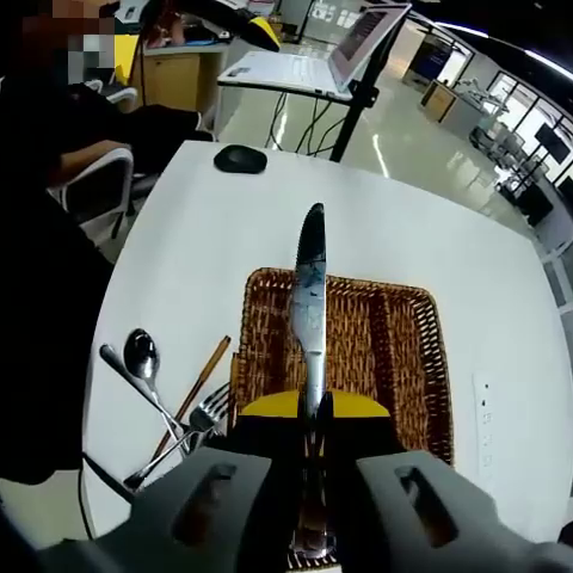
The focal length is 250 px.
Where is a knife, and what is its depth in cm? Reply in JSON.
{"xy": [309, 291], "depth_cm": 12.4}
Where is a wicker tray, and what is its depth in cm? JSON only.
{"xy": [386, 355], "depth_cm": 29.2}
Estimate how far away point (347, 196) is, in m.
0.474
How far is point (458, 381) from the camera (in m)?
0.336
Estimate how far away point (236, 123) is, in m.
1.924
